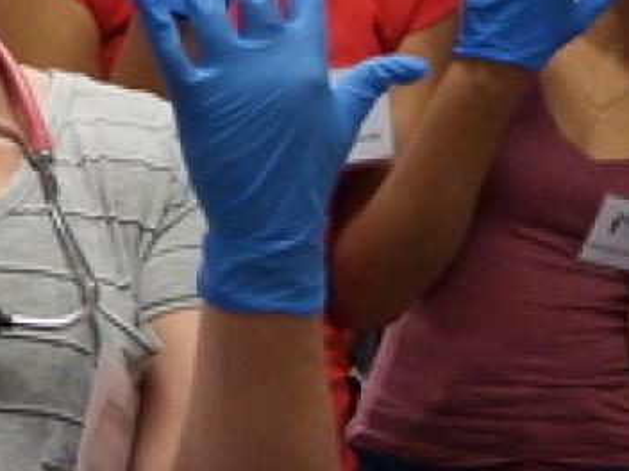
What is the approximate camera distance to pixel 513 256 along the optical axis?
6.63ft

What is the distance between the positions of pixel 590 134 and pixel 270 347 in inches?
41.1

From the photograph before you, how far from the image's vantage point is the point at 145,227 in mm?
1235

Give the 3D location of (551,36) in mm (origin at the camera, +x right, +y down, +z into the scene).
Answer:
(207, -176, 1933)

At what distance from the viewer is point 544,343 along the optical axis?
2008 mm

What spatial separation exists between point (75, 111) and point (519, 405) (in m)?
0.83

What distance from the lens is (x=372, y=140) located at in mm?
1836

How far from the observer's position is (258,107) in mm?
1045

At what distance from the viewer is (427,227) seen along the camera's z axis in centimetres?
197

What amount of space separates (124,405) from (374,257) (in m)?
0.81

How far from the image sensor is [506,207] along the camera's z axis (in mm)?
2029

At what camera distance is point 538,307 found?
2017 mm

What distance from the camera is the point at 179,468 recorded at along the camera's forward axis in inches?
45.0

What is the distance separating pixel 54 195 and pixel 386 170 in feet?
2.64

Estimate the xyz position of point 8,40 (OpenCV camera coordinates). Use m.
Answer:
(-0.22, -0.14, 1.67)

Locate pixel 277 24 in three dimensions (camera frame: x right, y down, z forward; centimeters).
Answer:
(-2, -10, 107)

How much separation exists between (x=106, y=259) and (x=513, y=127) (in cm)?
89
